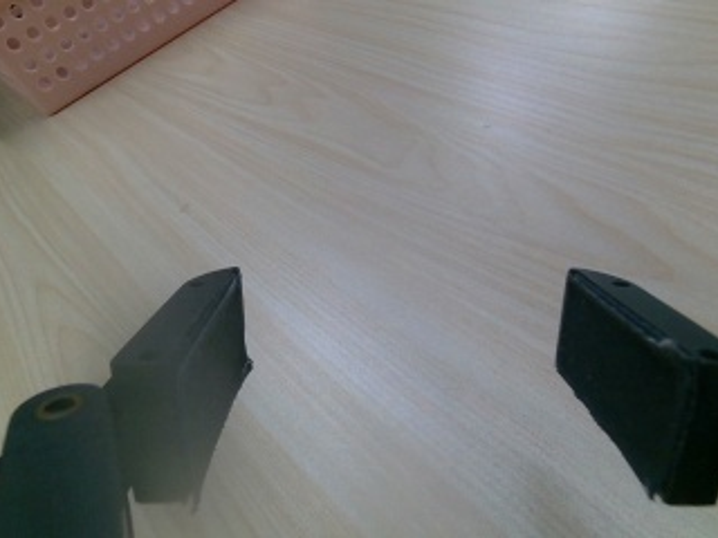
Operator: Point (25, 431) is how far from the camera? (Unit: metres)
Robot: approx. 0.058 m
Operator: Would you say point (279, 261) sits under 0.4 m away from the camera?
Robot: yes
Operator: i need the depth for point (342, 290)
(Unit: metres)
Robot: approx. 0.198 m
Operator: Between point (25, 431) and point (353, 270), what's the distance? (Unit: metres)
Robot: approx. 0.151 m
